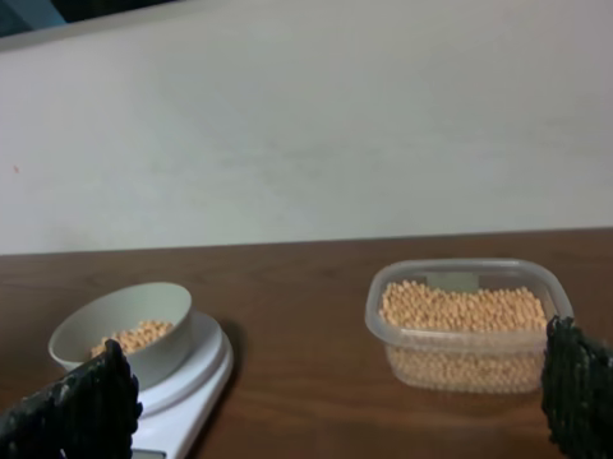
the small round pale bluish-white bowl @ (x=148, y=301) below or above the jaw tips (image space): Above
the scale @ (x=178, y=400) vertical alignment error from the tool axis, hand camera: 0.203 meters down
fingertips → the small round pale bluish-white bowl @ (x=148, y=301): 0.372 meters
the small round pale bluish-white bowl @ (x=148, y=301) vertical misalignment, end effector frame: 0.171 meters down
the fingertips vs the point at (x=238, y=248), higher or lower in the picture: Lower
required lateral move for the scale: Left
